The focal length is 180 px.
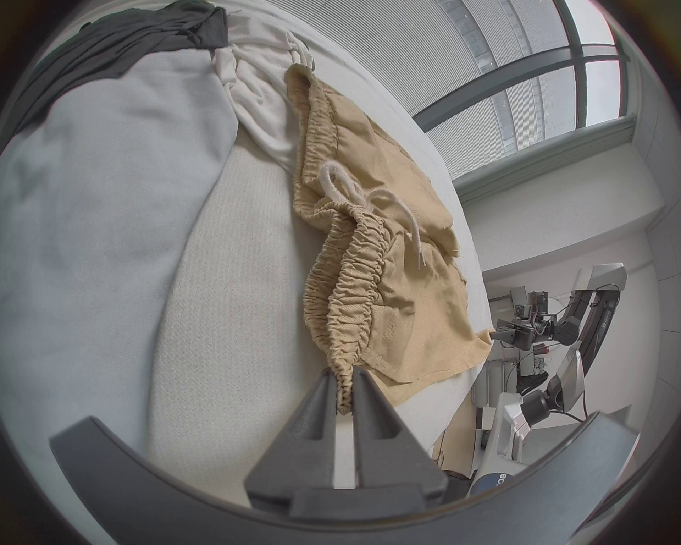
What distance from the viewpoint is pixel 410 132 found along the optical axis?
1.913 feet

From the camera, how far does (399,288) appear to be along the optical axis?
11.6 cm

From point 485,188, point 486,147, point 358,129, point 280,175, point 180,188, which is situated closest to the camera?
point 180,188

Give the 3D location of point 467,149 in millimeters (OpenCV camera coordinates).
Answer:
(1080, -1043, 1174)

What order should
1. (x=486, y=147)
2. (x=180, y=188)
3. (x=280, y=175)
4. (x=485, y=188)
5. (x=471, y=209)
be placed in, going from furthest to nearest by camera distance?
(x=471, y=209) > (x=485, y=188) > (x=486, y=147) > (x=280, y=175) > (x=180, y=188)

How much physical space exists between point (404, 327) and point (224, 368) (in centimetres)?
11.5

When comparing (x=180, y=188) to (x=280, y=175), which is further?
(x=280, y=175)

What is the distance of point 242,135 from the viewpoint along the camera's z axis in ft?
0.356

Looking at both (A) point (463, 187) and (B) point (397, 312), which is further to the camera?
(A) point (463, 187)

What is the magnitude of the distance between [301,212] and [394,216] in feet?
0.279

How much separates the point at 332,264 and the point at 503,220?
2.183 m

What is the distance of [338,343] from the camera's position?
0.268 feet

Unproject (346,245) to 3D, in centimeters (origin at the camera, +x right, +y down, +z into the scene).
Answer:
(0.4, -1.5, 10.0)

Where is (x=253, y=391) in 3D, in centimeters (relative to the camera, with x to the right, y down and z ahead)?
(-4.5, 6.2, 8.0)

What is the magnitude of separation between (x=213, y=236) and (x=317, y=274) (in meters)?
0.063

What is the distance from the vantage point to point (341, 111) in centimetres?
14.0

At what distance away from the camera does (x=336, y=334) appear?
0.273 feet

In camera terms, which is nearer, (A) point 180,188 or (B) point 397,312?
(A) point 180,188

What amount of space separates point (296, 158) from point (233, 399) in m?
0.172

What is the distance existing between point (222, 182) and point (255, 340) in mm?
99

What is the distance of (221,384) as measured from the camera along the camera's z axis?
0.234 ft

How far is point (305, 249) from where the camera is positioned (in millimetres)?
132

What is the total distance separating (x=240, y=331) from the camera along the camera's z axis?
0.283 ft
